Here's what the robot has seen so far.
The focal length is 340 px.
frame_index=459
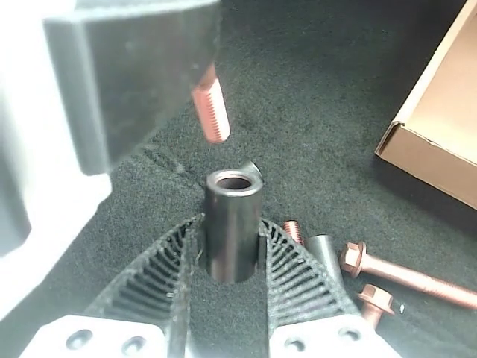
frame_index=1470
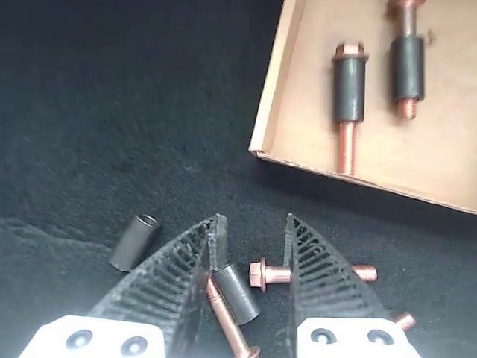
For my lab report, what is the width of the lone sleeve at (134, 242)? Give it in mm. My estimate is 17 mm.
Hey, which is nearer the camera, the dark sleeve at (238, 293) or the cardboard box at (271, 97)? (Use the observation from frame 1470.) The cardboard box is in front.
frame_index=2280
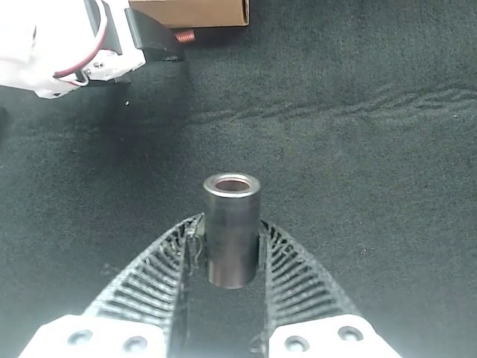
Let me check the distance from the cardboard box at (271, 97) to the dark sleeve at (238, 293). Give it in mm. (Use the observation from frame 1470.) 115 mm
